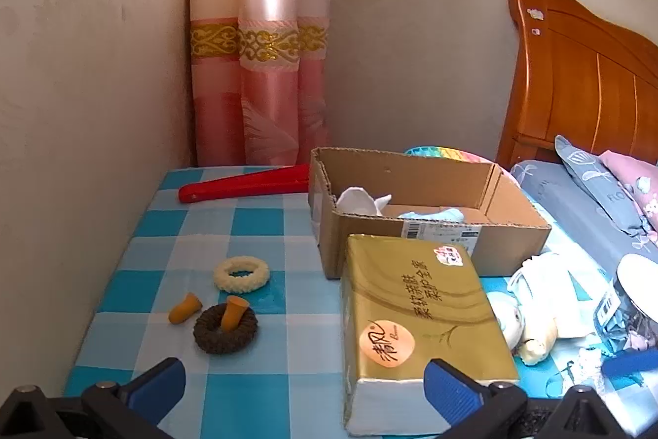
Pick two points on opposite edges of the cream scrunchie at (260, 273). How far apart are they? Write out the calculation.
Actual size ~ 4.7 cm
Opposite edges: (213, 274), (269, 274)
Size in pixels = 269 - 213 = 56 px
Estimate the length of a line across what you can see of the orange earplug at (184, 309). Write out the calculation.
Actual size ~ 2.9 cm
Opposite edges: (171, 323), (197, 297)
Size in pixels = sqrt((197 - 171)**2 + (323 - 297)**2) = 37 px
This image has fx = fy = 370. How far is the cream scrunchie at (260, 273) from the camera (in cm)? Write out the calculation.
Depth = focal length * actual size / size in pixels = 370 * 4.7 / 56 = 31.1 cm
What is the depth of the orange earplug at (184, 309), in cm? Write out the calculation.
Depth = focal length * actual size / size in pixels = 370 * 2.9 / 37 = 29.0 cm
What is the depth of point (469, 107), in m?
1.09
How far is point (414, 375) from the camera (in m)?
0.17
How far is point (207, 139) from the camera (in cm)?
60.8
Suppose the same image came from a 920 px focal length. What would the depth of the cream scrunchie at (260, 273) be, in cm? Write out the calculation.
Depth = focal length * actual size / size in pixels = 920 * 4.7 / 56 = 77.2 cm
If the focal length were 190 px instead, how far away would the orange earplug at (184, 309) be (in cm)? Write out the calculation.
Depth = focal length * actual size / size in pixels = 190 * 2.9 / 37 = 14.9 cm
